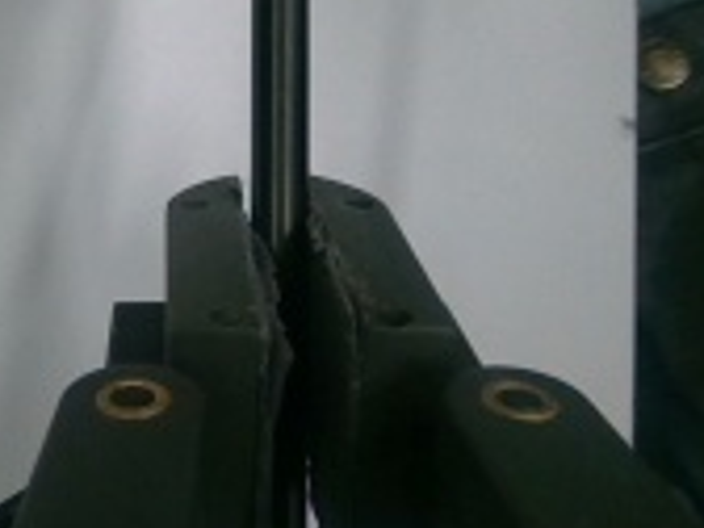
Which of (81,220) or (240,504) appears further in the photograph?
(81,220)

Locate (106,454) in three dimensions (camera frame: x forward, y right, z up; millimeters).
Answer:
(64, -18, -14)

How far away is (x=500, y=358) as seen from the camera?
15.6 cm

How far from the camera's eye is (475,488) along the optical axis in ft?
0.226

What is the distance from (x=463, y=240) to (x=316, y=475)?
0.079 meters

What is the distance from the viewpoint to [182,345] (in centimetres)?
7.7

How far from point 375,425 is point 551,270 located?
0.295 feet

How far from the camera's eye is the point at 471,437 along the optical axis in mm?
70

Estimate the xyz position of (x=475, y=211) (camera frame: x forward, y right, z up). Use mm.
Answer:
(162, 20, 9)

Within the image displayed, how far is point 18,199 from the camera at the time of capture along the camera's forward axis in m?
0.142

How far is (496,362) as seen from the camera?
0.155 meters

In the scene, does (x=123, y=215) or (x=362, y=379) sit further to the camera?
(x=123, y=215)

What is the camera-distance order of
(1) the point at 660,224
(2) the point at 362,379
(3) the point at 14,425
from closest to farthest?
(2) the point at 362,379, (3) the point at 14,425, (1) the point at 660,224

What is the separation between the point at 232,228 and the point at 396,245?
0.017 meters

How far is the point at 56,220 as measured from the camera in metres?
0.143

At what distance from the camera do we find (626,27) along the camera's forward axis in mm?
180

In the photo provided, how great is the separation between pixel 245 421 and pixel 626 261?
0.342 ft
